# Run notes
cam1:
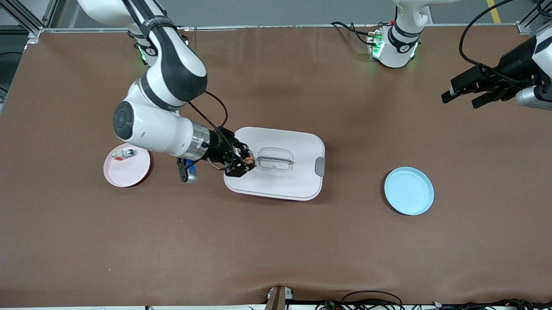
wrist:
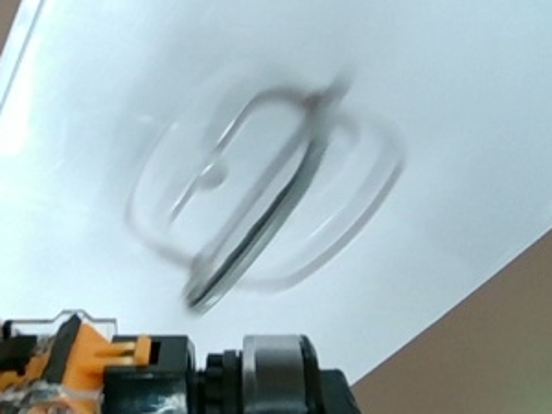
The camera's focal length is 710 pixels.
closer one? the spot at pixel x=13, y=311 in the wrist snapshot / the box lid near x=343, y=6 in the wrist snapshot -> box lid near x=343, y=6 in the wrist snapshot
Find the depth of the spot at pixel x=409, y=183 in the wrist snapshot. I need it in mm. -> 303
